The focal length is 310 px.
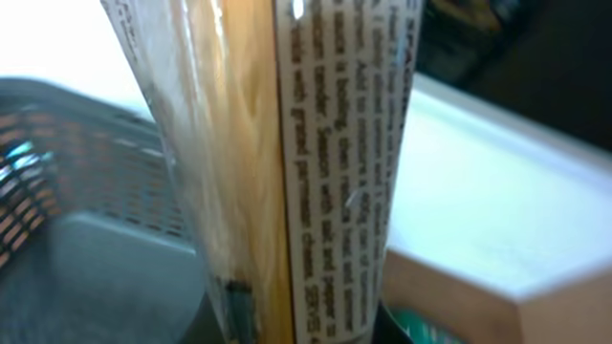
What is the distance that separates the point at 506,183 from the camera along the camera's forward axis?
51.9 centimetres

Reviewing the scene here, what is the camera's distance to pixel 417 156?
52.1 cm

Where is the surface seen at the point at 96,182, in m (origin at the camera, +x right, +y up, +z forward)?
(-0.308, -0.018, 0.457)

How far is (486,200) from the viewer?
21.76 inches

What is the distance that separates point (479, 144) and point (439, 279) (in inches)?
14.95

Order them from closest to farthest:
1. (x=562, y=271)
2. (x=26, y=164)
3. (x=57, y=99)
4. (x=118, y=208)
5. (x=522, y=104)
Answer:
(x=57, y=99)
(x=26, y=164)
(x=522, y=104)
(x=118, y=208)
(x=562, y=271)

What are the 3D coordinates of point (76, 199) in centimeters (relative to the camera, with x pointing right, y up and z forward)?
(-35.3, -4.4, 47.7)

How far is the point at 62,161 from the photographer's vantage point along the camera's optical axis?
0.420m

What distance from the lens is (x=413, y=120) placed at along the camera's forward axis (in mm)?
478

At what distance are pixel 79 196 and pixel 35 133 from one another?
130mm

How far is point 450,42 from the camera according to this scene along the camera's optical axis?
419mm

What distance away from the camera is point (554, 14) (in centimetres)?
37.4

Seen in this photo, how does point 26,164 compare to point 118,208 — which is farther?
point 118,208

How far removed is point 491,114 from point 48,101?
1.947 ft

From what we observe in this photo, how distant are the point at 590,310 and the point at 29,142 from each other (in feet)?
3.187

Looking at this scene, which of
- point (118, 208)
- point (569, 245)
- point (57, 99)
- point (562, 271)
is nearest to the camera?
point (57, 99)

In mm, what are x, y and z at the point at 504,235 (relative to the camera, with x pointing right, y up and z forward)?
(394, -127, 603)

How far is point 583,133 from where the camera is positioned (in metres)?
0.462

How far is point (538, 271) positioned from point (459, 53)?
52.8cm

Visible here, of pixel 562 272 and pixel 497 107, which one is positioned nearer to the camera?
pixel 497 107

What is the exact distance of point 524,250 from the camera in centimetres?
61.9

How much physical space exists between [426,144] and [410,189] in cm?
11.0

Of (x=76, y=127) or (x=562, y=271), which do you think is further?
(x=562, y=271)
